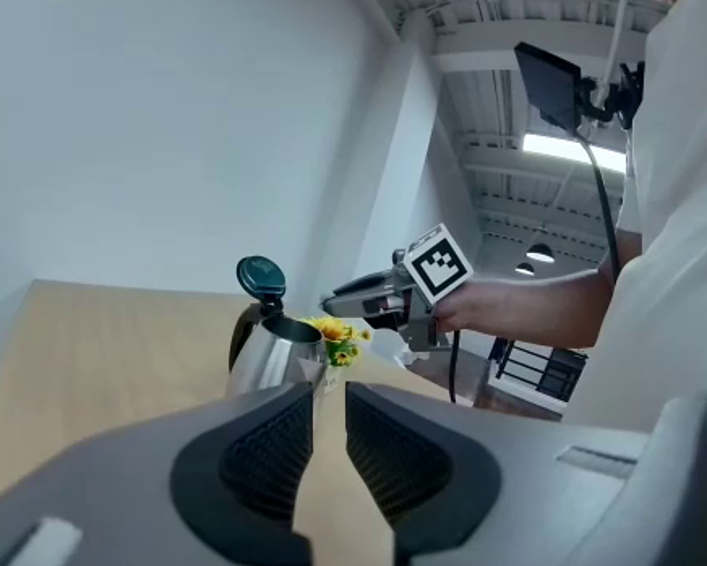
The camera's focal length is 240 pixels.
Work out how far the surface at (484, 378) is from the surface at (482, 372). No need to be exact. 0.3 m
how far apart the surface at (375, 177) and the surface at (179, 399)
No need to be exact. 1.3 m
How far is the surface at (338, 125) located from the surface at (393, 372)? No need to be exact. 1.2 m
Need depth of the surface at (179, 399) from the camera. No need to be exact. 0.4 m
